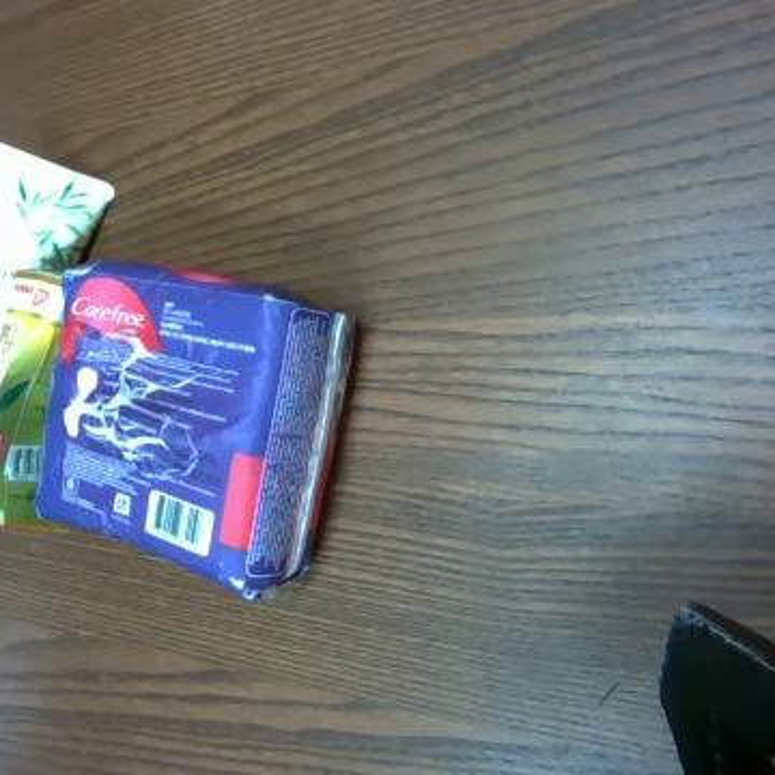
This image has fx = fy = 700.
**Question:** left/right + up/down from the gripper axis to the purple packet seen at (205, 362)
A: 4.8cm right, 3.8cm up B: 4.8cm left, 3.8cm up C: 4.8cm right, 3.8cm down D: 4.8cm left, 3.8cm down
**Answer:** D

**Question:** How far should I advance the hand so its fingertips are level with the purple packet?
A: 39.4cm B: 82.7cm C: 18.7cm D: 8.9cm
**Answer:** C

